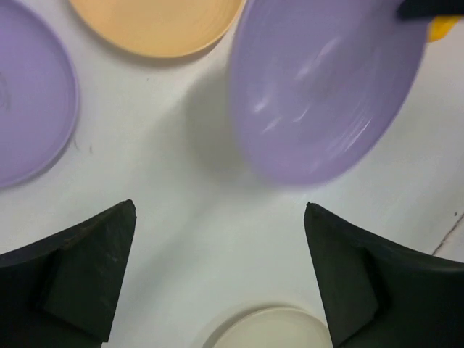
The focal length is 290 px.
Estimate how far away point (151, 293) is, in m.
0.35
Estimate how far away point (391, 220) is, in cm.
41.1
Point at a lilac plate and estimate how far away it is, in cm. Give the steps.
Location: (39, 101)
Edge pixels: (39, 18), (39, 172)
Size in pixels = 172 - 18 = 154 px
True size ~ 16.0 cm
Distance = focal length * true size / size in pixels = 290 * 16.0 / 154 = 30.1 cm
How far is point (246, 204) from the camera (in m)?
0.36
